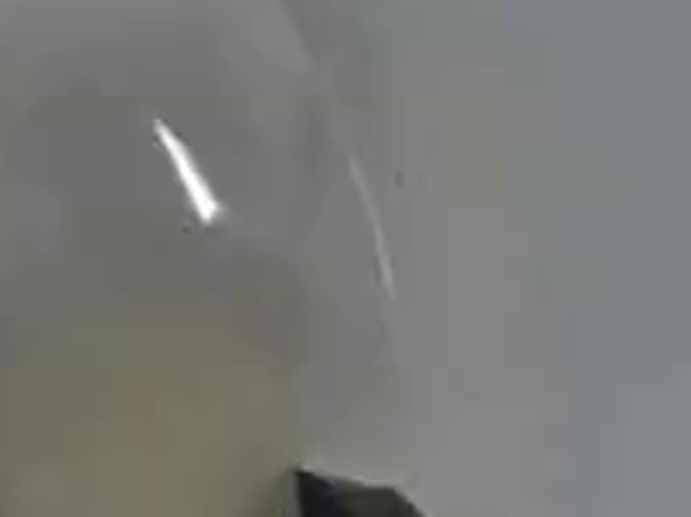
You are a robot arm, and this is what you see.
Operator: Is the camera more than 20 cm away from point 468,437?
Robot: Yes.
